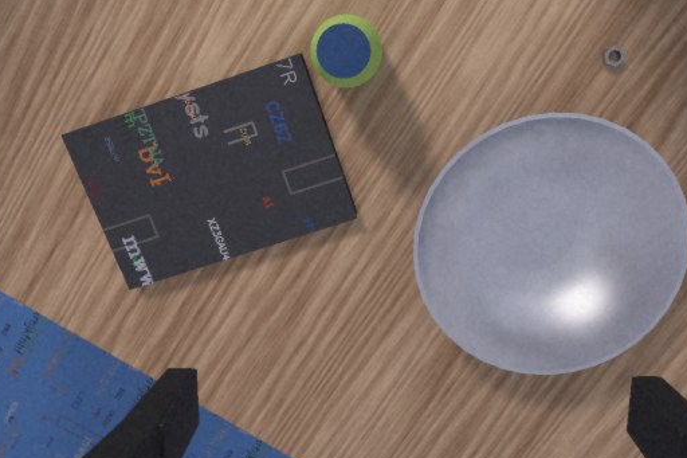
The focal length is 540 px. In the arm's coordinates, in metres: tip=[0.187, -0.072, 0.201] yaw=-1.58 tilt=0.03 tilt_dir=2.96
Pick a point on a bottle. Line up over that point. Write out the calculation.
Bottle: at (346, 50)
Where the gripper would land: (389, 164)
Error right in the image: about -0.028 m
Error up in the image: about 0.083 m
Image right, in the arm's axes = (cos(yaw), sin(yaw)) = (cos(-1.58), sin(-1.58)) = (-0.009, -1.000)
Image up, in the arm's axes = (-sin(yaw), cos(yaw)) = (1.000, -0.009)
Move = error right * image right + error up * image up = -0.028 * (-0.009, -1.000) + 0.083 * (1.000, -0.009) = (0.083, 0.027) m
Target = tip + move = (0.187, -0.072) + (0.083, 0.027) = (0.270, -0.045) m
Distance to move = sqrt(0.083^2 + 0.027^2) = 0.087 m
Lined up already (within 0.02 m)? 0.087 >= 0.02, so no
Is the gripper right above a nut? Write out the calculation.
Nut: at (617, 59)
Where the gripper would land: (389, 164)
Error right in the image: about 0.159 m
Error up in the image: about 0.079 m
Image right, in the arm's axes = (cos(yaw), sin(yaw)) = (cos(-1.58), sin(-1.58)) = (-0.009, -1.000)
Image up, in the arm's axes = (-sin(yaw), cos(yaw)) = (1.000, -0.009)
Move = error right * image right + error up * image up = 0.159 * (-0.009, -1.000) + 0.079 * (1.000, -0.009) = (0.078, -0.160) m
Target = tip + move = (0.187, -0.072) + (0.078, -0.160) = (0.265, -0.232) m
Distance to move = sqrt(0.078^2 + (-0.160)^2) = 0.178 m
Lined up (within 0.02 m)? 0.178 >= 0.02, so no
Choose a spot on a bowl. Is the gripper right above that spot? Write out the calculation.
Bowl: at (552, 243)
Where the gripper would land: (389, 164)
Error right in the image: about 0.125 m
Error up in the image: about -0.059 m
Image right, in the arm's axes = (cos(yaw), sin(yaw)) = (cos(-1.58), sin(-1.58)) = (-0.009, -1.000)
Image up, in the arm's axes = (-sin(yaw), cos(yaw)) = (1.000, -0.009)
Move = error right * image right + error up * image up = 0.125 * (-0.009, -1.000) + (-0.059) * (1.000, -0.009) = (-0.060, -0.124) m
Target = tip + move = (0.187, -0.072) + (-0.060, -0.124) = (0.127, -0.196) m
Distance to move = sqrt((-0.060)^2 + (-0.124)^2) = 0.138 m
Lined up (within 0.02 m)? 0.138 >= 0.02, so no
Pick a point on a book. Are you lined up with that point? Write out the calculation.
Book: at (212, 172)
Where the gripper would land: (389, 164)
Error right in the image: about -0.129 m
Error up in the image: about -0.005 m
Image right, in the arm's axes = (cos(yaw), sin(yaw)) = (cos(-1.58), sin(-1.58)) = (-0.009, -1.000)
Image up, in the arm's axes = (-sin(yaw), cos(yaw)) = (1.000, -0.009)
Move = error right * image right + error up * image up = -0.129 * (-0.009, -1.000) + (-0.005) * (1.000, -0.009) = (-0.004, 0.129) m
Target = tip + move = (0.187, -0.072) + (-0.004, 0.129) = (0.183, 0.057) m
Distance to move = sqrt((-0.004)^2 + 0.129^2) = 0.129 m
Lined up (within 0.02 m)? 0.129 >= 0.02, so no
